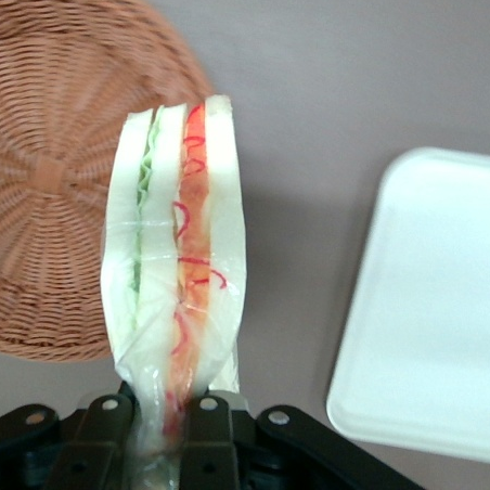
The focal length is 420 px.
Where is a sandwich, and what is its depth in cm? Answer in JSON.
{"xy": [173, 284], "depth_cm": 13.7}
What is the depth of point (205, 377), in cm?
12.6
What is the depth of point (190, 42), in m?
0.322
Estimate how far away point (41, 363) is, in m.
0.408
